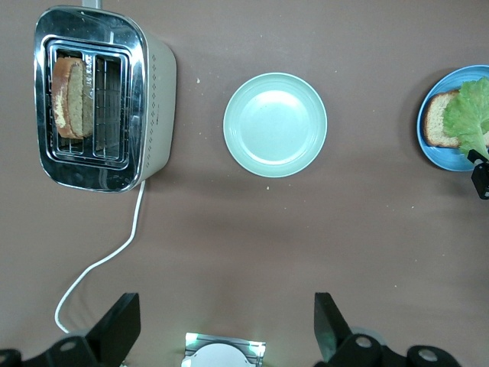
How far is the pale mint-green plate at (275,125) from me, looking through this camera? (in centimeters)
It's about 58.5cm away.

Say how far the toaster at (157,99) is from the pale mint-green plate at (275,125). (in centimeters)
Just about 23.4cm.

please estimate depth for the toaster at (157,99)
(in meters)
It's 0.459m away.

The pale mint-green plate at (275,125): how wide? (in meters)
Approximately 0.202m.

